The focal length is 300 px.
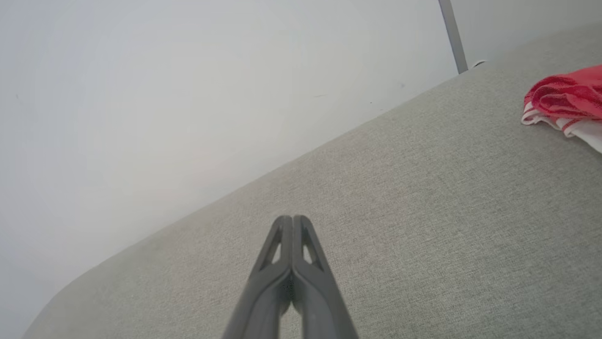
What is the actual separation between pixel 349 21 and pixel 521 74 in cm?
29.3

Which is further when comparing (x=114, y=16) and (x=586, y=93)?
(x=114, y=16)

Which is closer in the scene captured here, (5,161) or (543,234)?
(543,234)

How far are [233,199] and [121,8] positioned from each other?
0.377m

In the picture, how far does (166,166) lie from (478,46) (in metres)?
0.658

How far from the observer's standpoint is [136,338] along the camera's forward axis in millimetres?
308

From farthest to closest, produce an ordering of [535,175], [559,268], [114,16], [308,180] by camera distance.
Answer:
[114,16] → [308,180] → [535,175] → [559,268]

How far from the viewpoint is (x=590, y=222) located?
0.178m

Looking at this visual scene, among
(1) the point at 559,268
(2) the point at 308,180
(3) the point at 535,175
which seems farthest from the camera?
(2) the point at 308,180

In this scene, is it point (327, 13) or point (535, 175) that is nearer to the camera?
point (535, 175)

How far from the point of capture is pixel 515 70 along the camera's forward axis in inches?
13.61

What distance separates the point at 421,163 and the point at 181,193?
54.7 cm

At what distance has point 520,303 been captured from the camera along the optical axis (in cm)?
16.8

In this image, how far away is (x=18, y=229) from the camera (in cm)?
66.1

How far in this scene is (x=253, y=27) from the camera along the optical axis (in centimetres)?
52.2

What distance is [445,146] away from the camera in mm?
293

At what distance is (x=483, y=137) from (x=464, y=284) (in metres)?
0.147

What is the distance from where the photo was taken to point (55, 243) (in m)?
0.690

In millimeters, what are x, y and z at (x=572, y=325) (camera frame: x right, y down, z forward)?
(136, 78, 149)

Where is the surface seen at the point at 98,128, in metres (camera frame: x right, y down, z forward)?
(-0.411, -0.082, 0.586)

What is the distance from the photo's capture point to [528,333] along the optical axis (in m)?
0.156

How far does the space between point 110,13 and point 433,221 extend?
580 mm

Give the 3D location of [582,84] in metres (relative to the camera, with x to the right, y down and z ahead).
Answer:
(0.196, -0.059, 0.210)
